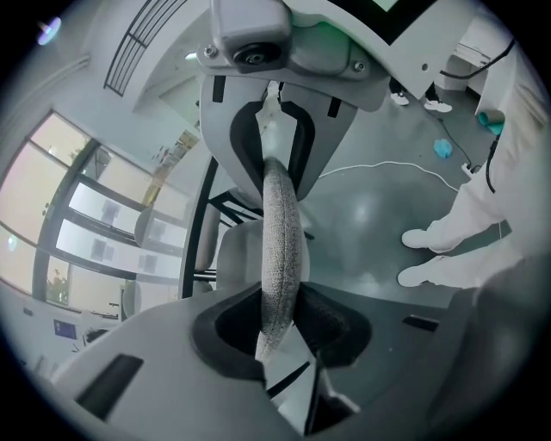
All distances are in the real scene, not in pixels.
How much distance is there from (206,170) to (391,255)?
3.123 feet

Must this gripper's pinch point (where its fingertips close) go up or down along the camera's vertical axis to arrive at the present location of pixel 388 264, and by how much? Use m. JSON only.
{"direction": "down", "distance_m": 0.213}

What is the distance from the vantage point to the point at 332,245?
2.560ft

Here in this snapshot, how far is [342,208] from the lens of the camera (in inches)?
32.63

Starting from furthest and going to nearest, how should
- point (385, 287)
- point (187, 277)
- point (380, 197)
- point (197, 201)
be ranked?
point (380, 197) > point (385, 287) > point (197, 201) > point (187, 277)

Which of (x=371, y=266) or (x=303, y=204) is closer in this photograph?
(x=371, y=266)

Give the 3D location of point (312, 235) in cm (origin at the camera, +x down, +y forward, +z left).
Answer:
(12.2, 86.8, -23.6)

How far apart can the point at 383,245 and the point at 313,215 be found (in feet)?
1.615

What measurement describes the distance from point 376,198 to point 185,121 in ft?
18.544

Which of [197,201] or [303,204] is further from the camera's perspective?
[303,204]

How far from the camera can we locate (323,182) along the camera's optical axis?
0.972m

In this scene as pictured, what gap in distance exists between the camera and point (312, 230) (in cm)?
88.9

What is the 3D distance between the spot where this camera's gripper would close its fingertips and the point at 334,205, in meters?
0.859

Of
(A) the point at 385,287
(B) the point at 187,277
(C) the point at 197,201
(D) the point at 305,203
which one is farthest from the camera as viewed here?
(D) the point at 305,203

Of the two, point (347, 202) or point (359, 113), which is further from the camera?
point (359, 113)

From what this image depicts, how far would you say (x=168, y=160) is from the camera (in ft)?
7.923

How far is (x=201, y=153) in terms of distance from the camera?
0.428 m

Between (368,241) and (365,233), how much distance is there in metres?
0.052

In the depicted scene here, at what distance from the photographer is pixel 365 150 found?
870 millimetres

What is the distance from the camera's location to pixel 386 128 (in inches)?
32.48

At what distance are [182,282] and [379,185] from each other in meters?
1.087

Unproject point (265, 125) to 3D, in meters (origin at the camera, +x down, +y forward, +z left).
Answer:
(-1.461, 1.789, 0.191)

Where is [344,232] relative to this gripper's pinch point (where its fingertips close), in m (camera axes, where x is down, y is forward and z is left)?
(0.044, 0.659, -0.419)

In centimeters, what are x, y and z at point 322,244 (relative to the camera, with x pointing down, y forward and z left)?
(17.4, 81.8, -29.4)

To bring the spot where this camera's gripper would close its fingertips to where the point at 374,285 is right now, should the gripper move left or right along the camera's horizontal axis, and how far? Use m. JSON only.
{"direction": "right", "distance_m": 0.531}

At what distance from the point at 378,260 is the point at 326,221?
40.4 centimetres

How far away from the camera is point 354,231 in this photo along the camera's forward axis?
0.742 metres
